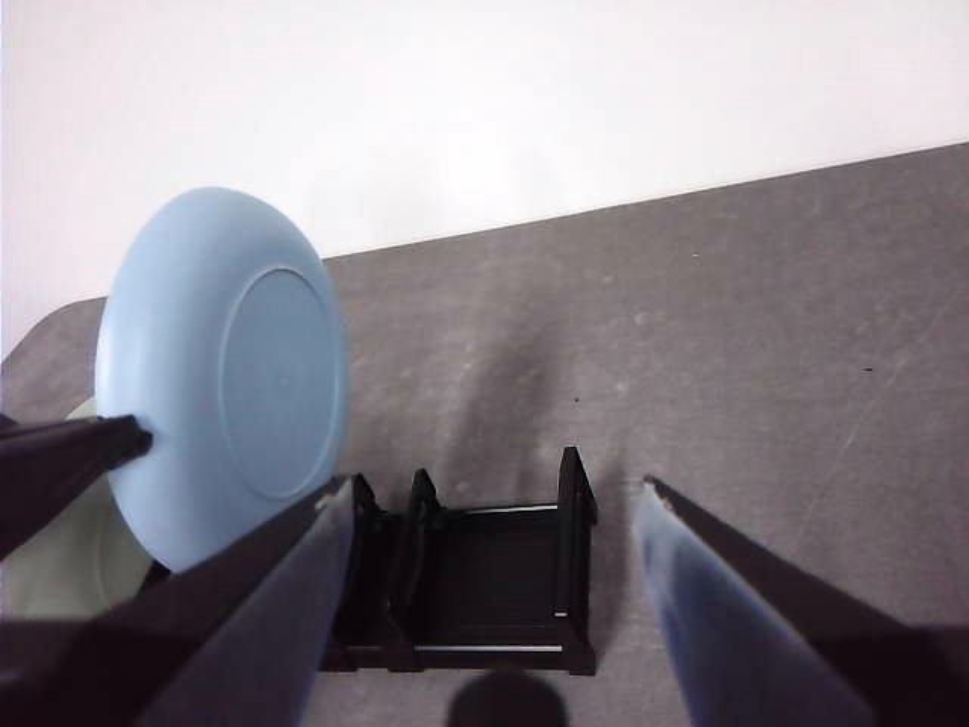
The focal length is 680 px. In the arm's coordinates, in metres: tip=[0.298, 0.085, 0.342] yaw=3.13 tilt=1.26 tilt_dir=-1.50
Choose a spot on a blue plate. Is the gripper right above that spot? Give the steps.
Blue plate: pixel (218, 370)
Where the gripper would land: below the picture
Offset right in the picture ≈ -0.143 m
Offset up in the picture ≈ 0.146 m
Picture right, in the arm's axes = (cos(yaw), sin(yaw)) = (cos(3.13), sin(3.13)) = (-1.000, 0.012)
Picture up, in the arm's axes = (-sin(yaw), cos(yaw)) = (-0.012, -1.000)
Move = offset right · picture right + offset up · picture up = -0.143 · (-1.000, 0.012) + 0.146 · (-0.012, -1.000) = (0.141, -0.148) m
New position = tip + move = (0.298, 0.085) + (0.141, -0.148) = (0.439, -0.063) m
Length of the move = √(0.141² + (-0.148)²) = 0.204 m
Lined up (within 0.02 m)? 0.204 ≥ 0.02, so no
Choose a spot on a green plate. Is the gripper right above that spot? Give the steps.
Green plate: pixel (59, 552)
Where the gripper would land: below the picture
Offset right in the picture ≈ -0.306 m
Offset up in the picture ≈ 0.152 m
Picture right, in the arm's axes = (cos(yaw), sin(yaw)) = (cos(3.13), sin(3.13)) = (-1.000, 0.012)
Picture up, in the arm's axes = (-sin(yaw), cos(yaw)) = (-0.012, -1.000)
Move = offset right · picture right + offset up · picture up = -0.306 · (-1.000, 0.012) + 0.152 · (-0.012, -1.000) = (0.304, -0.156) m
New position = tip + move = (0.298, 0.085) + (0.304, -0.156) = (0.602, -0.071) m
Length of the move = √(0.304² + (-0.156)²) = 0.342 m
Lined up (within 0.02 m)? 0.342 ≥ 0.02, so no
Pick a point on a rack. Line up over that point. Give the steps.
Rack: pixel (501, 568)
Where the gripper would land: below the picture
Offset right in the picture ≈ -0.073 m
Offset up in the picture ≈ 0.196 m
Picture right, in the arm's axes = (cos(yaw), sin(yaw)) = (cos(3.13), sin(3.13)) = (-1.000, 0.012)
Picture up, in the arm's axes = (-sin(yaw), cos(yaw)) = (-0.012, -1.000)
Move = offset right · picture right + offset up · picture up = -0.073 · (-1.000, 0.012) + 0.196 · (-0.012, -1.000) = (0.071, -0.197) m
New position = tip + move = (0.298, 0.085) + (0.071, -0.197) = (0.369, -0.112) m
Length of the move = √(0.071² + (-0.197)²) = 0.209 m
Lined up before moving (within 0.02 m)? 0.209 ≥ 0.02, so no
